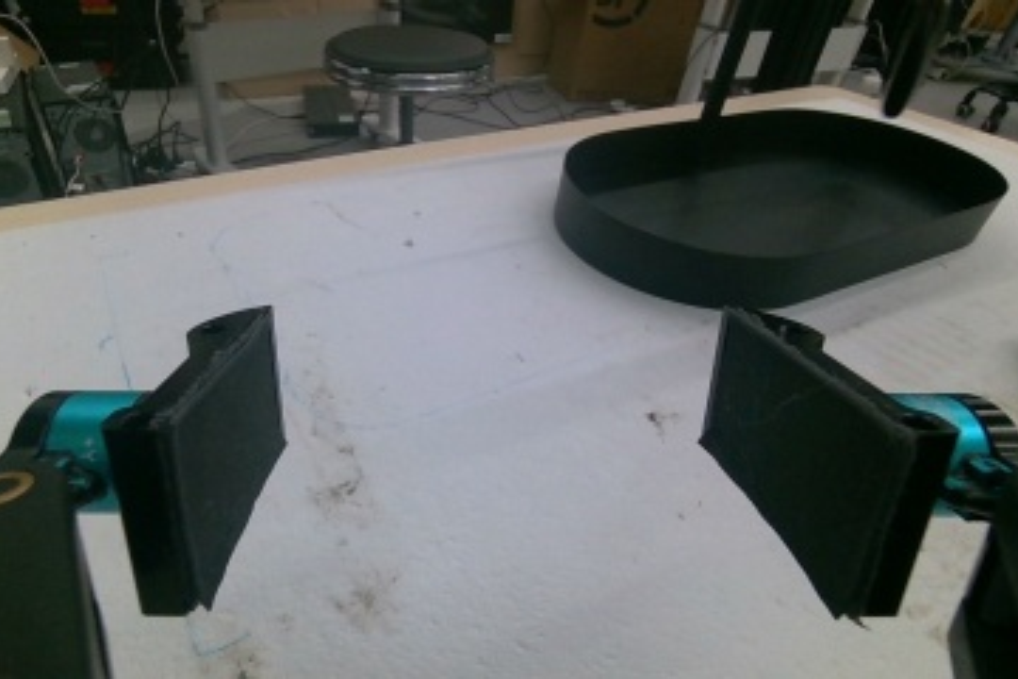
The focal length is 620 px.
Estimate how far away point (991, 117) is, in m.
2.80
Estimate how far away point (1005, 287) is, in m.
0.35
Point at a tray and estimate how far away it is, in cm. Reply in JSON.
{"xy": [776, 267], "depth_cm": 29.1}
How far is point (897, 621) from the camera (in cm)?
18.0
